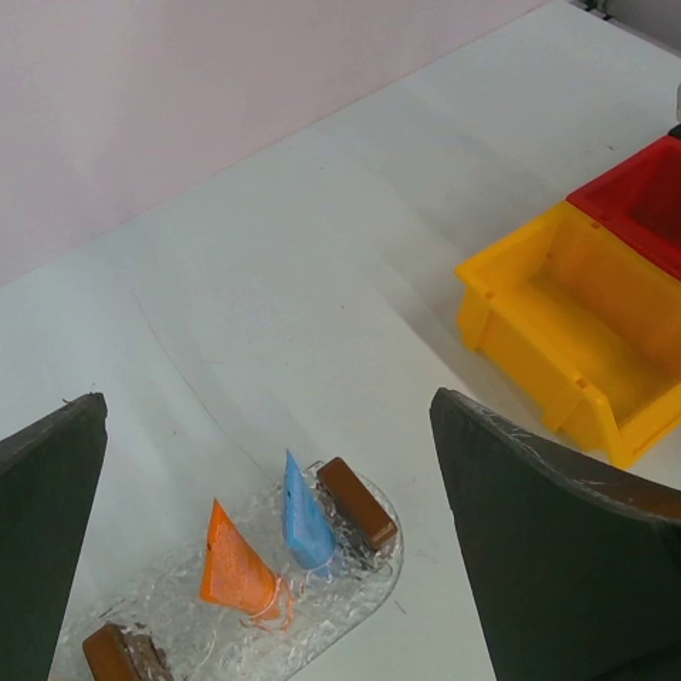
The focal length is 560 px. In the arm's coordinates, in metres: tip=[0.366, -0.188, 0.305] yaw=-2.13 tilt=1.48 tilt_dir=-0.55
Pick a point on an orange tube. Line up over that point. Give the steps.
Orange tube: pixel (237, 580)
Spot straight below the gripper: (333, 598)
Gap right in the image: about -0.041 m
Gap up in the image: about -0.012 m (measured parallel to the ground, though from here the point appears above the landing spot)
Image right, in the arm's axes = (cos(yaw), sin(yaw)) = (cos(-2.13), sin(-2.13)) = (-0.531, -0.848)
Image up, in the arm's axes = (-sin(yaw), cos(yaw)) = (0.848, -0.531)
Move = gap right * image right + gap up * image up = -0.041 * (-0.531, -0.848) + (-0.012) * (0.848, -0.531) = (0.012, 0.041) m
Target = tip + move = (0.366, -0.188) + (0.012, 0.041) = (0.378, -0.147) m
Length of the move = sqrt(0.012^2 + 0.041^2) = 0.043 m
Lined up to begin with (within 0.02 m)? 0.043 >= 0.02, so no
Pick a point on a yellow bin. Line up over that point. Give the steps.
Yellow bin: pixel (619, 351)
Spot straight below the gripper: (333, 598)
Gap right in the image: about 0.246 m
Gap up in the image: about 0.181 m
Image right, in the arm's axes = (cos(yaw), sin(yaw)) = (cos(-2.13), sin(-2.13)) = (-0.531, -0.848)
Image up, in the arm's axes = (-sin(yaw), cos(yaw)) = (0.848, -0.531)
Move = gap right * image right + gap up * image up = 0.246 * (-0.531, -0.848) + 0.181 * (0.848, -0.531) = (0.023, -0.305) m
Target = tip + move = (0.366, -0.188) + (0.023, -0.305) = (0.389, -0.493) m
Length of the move = sqrt(0.023^2 + (-0.305)^2) = 0.306 m
Lined up to begin with (within 0.02 m)? 0.306 >= 0.02, so no
